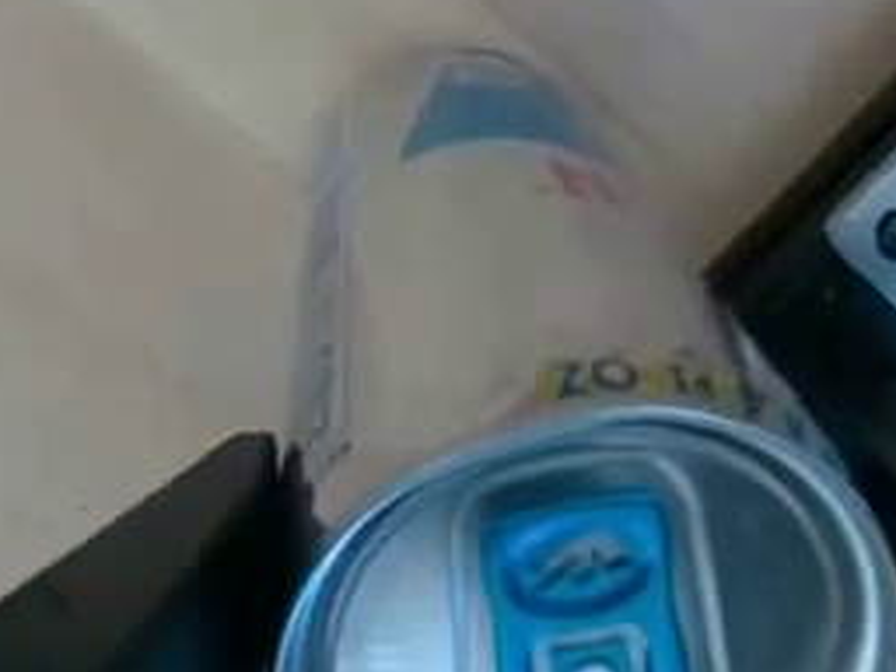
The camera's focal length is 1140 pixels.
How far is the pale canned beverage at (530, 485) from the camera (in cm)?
8.6
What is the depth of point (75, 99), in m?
0.200
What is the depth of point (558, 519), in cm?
8.4
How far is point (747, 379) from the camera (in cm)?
8.8
